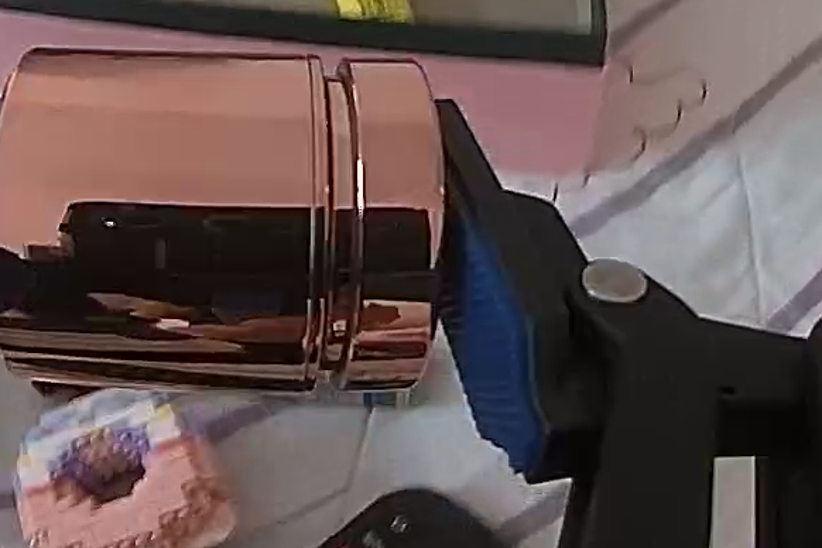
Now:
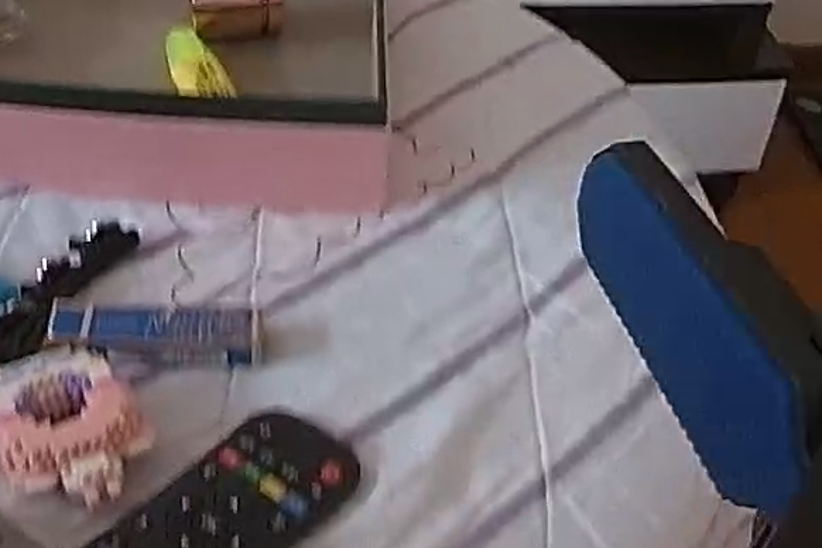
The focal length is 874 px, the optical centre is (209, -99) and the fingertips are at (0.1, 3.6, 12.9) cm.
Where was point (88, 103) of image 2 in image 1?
[211, 26]
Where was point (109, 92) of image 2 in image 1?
[238, 9]
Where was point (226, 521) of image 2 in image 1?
out of view
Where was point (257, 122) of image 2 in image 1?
[432, 55]
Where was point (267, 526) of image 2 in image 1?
out of view
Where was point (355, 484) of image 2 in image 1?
out of view
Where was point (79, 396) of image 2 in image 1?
[136, 460]
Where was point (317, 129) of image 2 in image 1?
[509, 65]
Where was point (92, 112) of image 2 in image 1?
[217, 37]
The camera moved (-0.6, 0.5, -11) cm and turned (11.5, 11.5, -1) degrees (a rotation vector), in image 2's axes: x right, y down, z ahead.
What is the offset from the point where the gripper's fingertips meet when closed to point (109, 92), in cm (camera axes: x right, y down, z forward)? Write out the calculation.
In image 1: (238, 9)
Lens distortion: small
Corrected for the turn = (238, 9) rotated by (-11.5, -11.5, 1) degrees = (54, 197)
Parallax in y = 197 − 92 = 105 px
Pixels from centre = 197 − (-99) = 296 px
Depth = (focal length × move down − pixels from centre × move ahead) / parallax = (874 × 0.5 − 296 × (-11)) / 105 = (437 − (-3256)) / 105 = 3693 / 105 = 35.2 cm
Right of the camera ≈ -4.1 cm
Down from the camera ≈ 7.9 cm
Offset = (right, down, depth) − fingertips = (-4.1, 7.9, 35.2) − (0.1, 3.6, 12.9) = (-4.2, 4.3, 22.3) cm
Would closing now pinch that exact spot? no
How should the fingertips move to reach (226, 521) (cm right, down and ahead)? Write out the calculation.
In image 1: out of view, so can't triangulate
Depth ≈ 21.2 cm
Right of the camera ≈ 0.5 cm
Down from the camera ≈ 18.5 cm
Offset = (right, down, depth) − fingertips = (0.5, 18.5, 21.2) − (0.1, 3.6, 12.9) = (0.4, 14.9, 8.3) cm
Would closing now pinch that exact spot? no
